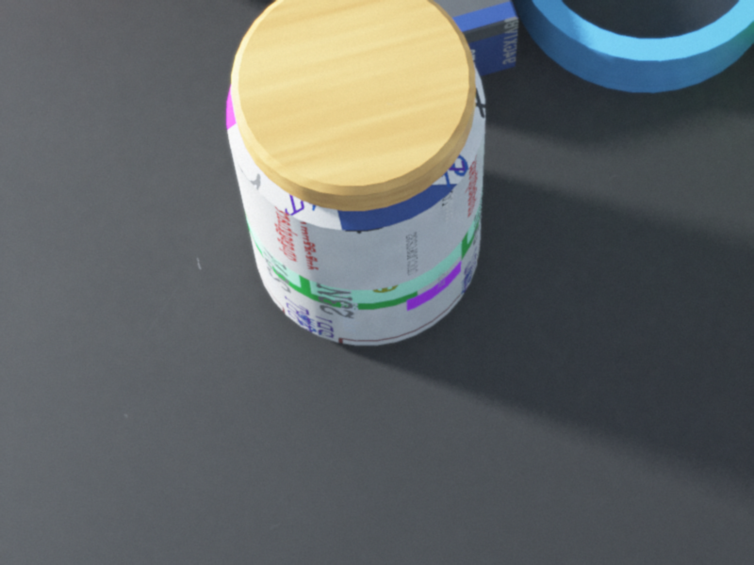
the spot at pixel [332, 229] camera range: 593 millimeters.
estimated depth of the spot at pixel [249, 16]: 734 millimeters.
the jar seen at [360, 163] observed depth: 577 millimeters.
